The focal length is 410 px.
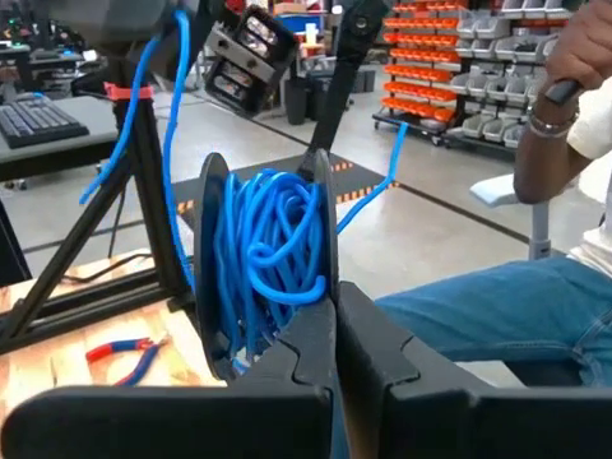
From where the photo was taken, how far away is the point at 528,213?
255.1 cm

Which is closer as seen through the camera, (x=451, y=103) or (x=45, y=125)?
(x=45, y=125)

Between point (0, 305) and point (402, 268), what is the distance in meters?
1.73

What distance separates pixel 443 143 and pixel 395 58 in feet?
3.02

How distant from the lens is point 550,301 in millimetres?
656

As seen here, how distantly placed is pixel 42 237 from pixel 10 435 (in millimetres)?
2827

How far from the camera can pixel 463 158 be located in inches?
135.03

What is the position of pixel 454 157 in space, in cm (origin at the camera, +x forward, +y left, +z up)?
(346.9, -123.4, 59.9)

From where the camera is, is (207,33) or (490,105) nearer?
(207,33)

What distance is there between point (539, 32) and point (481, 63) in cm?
45.8

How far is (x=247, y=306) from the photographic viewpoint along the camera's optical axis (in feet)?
0.40

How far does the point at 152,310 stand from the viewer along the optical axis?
2.058ft

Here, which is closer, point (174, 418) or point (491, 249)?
point (174, 418)

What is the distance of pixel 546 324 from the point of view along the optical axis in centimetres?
64.0

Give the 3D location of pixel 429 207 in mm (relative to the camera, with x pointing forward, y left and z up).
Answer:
(2659, -783, 142)

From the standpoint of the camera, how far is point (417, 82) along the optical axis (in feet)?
12.35

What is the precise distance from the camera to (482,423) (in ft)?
0.12
